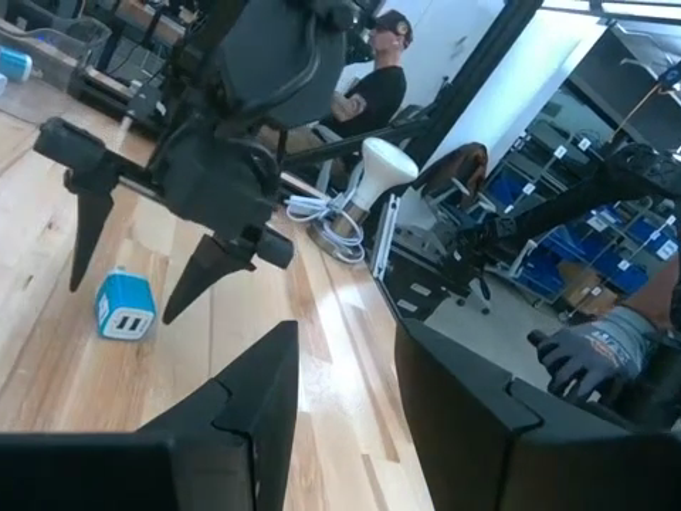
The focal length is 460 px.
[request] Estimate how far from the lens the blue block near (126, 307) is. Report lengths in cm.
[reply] 30 cm
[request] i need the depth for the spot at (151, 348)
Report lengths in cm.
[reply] 33 cm
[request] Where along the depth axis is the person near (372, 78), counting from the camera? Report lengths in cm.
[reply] 224 cm
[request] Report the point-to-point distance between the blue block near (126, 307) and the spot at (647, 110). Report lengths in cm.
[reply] 575 cm
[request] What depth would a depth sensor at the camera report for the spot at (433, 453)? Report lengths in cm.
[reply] 8 cm
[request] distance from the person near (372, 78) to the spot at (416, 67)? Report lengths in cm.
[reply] 258 cm
